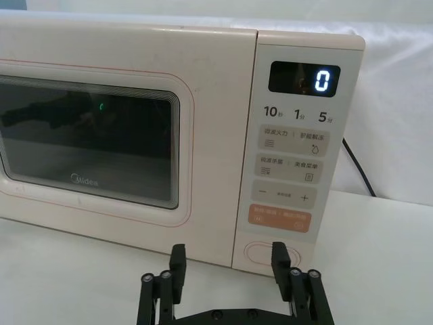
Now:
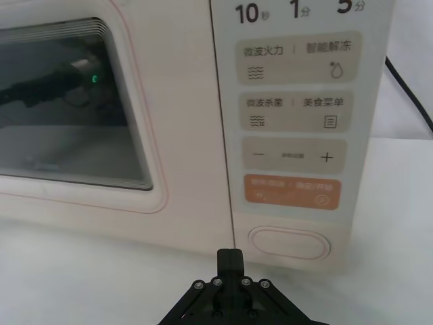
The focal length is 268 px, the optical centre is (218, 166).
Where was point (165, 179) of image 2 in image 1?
[190, 202]
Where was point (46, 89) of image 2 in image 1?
[113, 126]
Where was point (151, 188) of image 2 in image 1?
[176, 208]
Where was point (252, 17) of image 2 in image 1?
[273, 113]
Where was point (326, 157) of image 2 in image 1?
[304, 198]
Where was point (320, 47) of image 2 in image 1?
[307, 135]
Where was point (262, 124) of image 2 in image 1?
[268, 173]
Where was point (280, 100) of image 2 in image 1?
[281, 160]
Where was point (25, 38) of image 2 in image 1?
[111, 93]
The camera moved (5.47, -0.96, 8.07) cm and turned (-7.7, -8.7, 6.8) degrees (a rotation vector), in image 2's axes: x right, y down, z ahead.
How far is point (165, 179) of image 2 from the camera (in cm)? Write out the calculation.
In image 1: (190, 202)
Lens distortion: small
Without the rotation = (190, 202) rotated by (7.7, 8.7, -6.8) degrees = (233, 166)
Disparity in x = 233 - 165 = 68 px
Pixels from centre = 233 - 218 = 15 px
Depth = (focal length * move right - pixels from centre * move ahead) / disparity = (268 * 5.47 - 15 * 8.07) / 68 = (1465.96 - 121.05) / 68 = 1344.91 / 68 = 19.8 cm
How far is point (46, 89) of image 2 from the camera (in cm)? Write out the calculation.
In image 1: (113, 126)
Lens distortion: small
Without the rotation = (113, 126) rotated by (7.7, 8.7, -6.8) degrees = (150, 101)
Disparity in x = 150 - 46 = 104 px
Pixels from centre = 150 - 218 = -68 px
Depth = (focal length * move right - pixels from centre * move ahead) / disparity = (268 * 5.47 - (-68) * 8.07) / 104 = (1465.96 - (-548.76)) / 104 = 2014.72 / 104 = 19.4 cm
